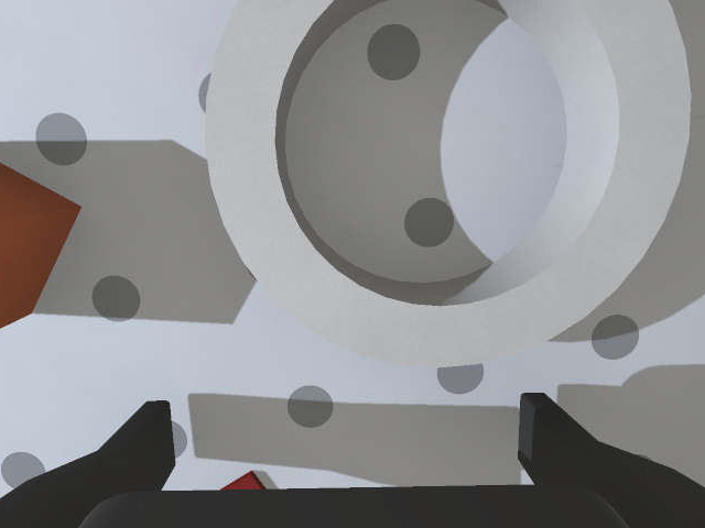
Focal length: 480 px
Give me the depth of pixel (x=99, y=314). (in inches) 5.4 inches
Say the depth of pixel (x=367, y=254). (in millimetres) 136 millimetres
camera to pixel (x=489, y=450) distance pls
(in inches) 5.9 inches
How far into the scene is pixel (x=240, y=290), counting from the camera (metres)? 0.137 metres
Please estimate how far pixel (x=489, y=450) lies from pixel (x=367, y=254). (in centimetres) 7.2 centimetres
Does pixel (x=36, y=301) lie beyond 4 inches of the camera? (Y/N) Y
